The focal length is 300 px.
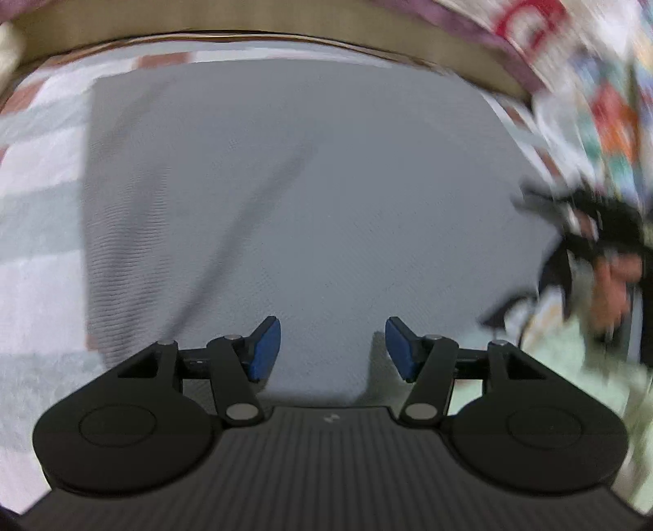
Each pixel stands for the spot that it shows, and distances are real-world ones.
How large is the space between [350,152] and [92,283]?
9.25 inches

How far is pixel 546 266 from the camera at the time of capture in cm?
27.4

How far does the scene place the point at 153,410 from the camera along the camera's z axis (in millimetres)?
55

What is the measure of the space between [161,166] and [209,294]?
0.369ft

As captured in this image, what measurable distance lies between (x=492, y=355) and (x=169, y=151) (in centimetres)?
24.8

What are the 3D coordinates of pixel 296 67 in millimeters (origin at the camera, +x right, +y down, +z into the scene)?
(-39, -224, 319)

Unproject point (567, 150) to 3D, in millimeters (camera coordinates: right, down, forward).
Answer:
(564, -241, 525)

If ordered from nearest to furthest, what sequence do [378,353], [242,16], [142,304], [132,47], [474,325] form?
[142,304], [378,353], [474,325], [132,47], [242,16]

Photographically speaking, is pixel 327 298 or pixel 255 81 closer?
pixel 327 298

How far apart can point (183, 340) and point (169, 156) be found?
0.14 meters

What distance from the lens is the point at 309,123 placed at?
0.27 metres

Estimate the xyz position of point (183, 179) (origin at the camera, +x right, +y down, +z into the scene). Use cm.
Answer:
(-10.8, -5.4, 20.3)

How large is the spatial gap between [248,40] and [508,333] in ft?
1.49

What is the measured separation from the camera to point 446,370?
7.7 cm

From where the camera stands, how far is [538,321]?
23.6 cm

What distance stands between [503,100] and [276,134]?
21.49 inches

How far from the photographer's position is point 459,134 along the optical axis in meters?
0.35

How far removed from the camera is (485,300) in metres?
0.23

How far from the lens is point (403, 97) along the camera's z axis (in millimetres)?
353

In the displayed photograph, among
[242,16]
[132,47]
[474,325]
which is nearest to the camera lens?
[474,325]

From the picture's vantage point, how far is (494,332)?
0.721ft

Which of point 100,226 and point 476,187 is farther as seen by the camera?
point 476,187
